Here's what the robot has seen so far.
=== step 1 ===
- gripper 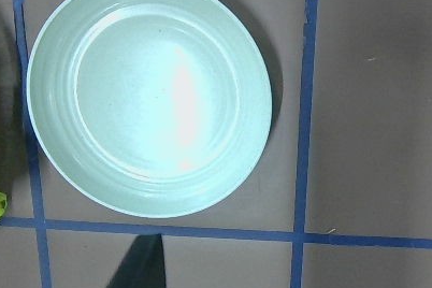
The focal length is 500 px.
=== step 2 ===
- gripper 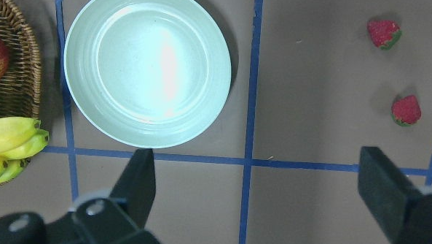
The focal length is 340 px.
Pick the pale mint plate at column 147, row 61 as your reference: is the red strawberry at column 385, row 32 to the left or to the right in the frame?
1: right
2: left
1
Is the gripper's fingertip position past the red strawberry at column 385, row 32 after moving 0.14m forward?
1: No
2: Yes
1
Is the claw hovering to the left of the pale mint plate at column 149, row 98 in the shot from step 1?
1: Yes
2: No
2
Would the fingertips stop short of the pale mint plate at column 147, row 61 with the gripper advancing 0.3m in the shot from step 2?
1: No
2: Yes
1
